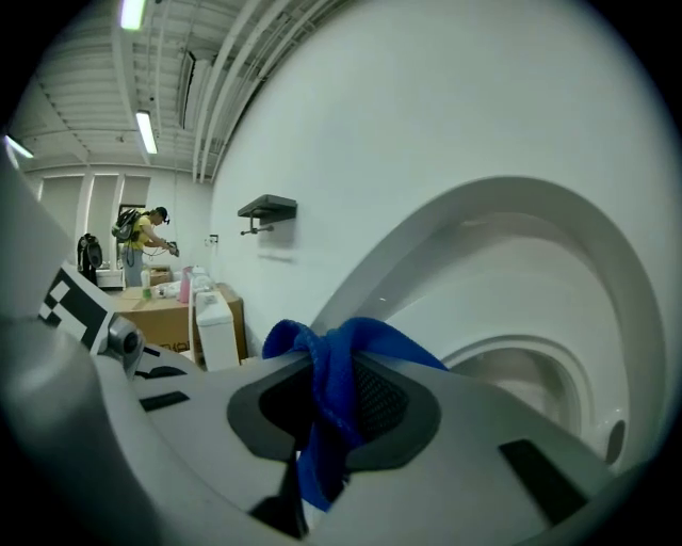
**Question:** What depth would a depth sensor at the camera report for the blue cloth @ <331, 398>? A rough figure will do.
**Answer:** 8 cm

**Question:** How far back from the lens is point <216, 189>? A rough figure will do.
**Answer:** 221 cm

**Question:** Estimate how far from the lens point <256, 246> is. A rough figure will do.
**Answer:** 67 cm

**Question:** Estimate, in the real 3D scene, the distance from the blue cloth @ <331, 398> to point <340, 223>. A rough figure will do.
**Answer:** 31 cm

**Question:** hey which is further back, point <388, 180> or point <273, 161>
**Answer:** point <273, 161>

**Question:** What is the true 3D distance from point <273, 161> to point <256, 246>? A rough figure will do.
**Answer:** 38 cm

**Question:** Camera-to-point <224, 192> range? A rough figure will do.
**Answer:** 150 cm

**Question:** Depth reading at point <340, 223>? A rough figure will do.
**Answer:** 33 cm

